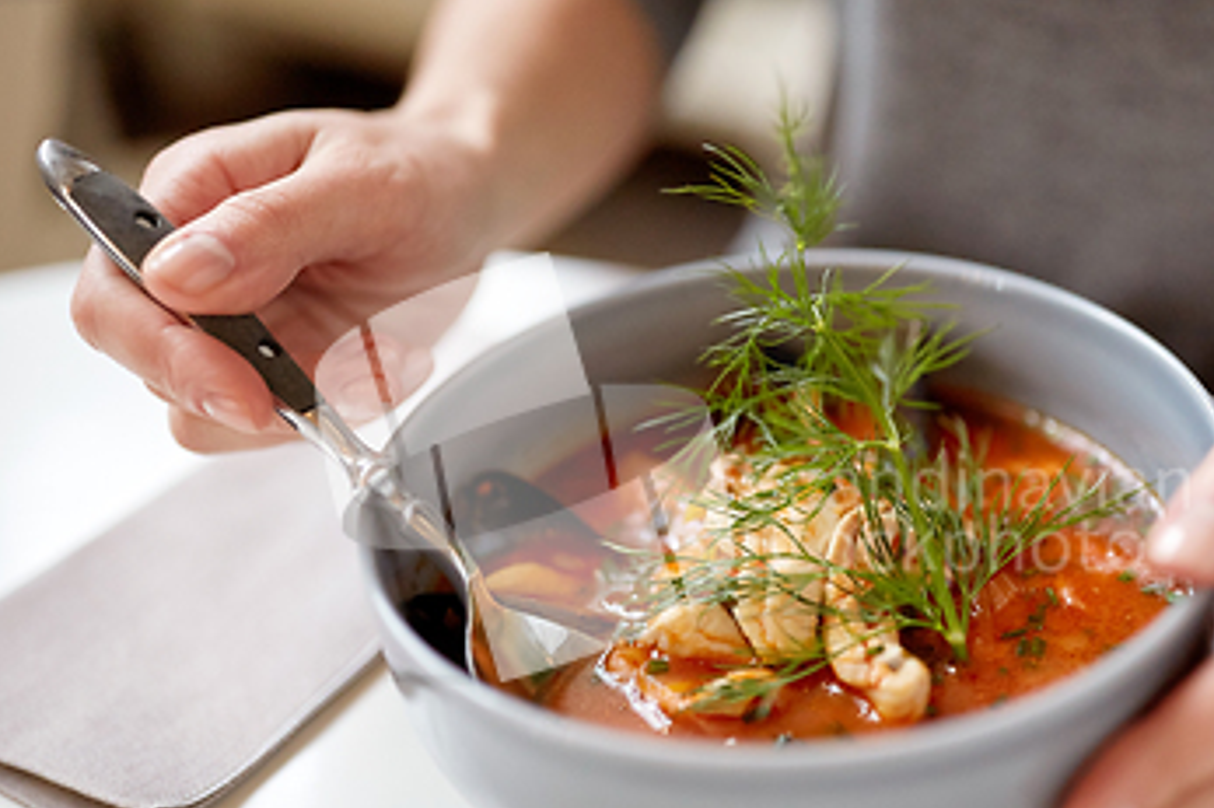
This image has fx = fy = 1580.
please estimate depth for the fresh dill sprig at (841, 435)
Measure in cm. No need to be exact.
I'd say 37 cm.

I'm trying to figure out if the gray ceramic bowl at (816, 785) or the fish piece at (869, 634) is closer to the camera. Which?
That would be the gray ceramic bowl.

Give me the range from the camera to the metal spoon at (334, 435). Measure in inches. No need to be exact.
The metal spoon at (334, 435) sits about 15 in away.

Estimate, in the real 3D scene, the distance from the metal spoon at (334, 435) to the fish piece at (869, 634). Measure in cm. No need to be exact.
Around 14 cm.

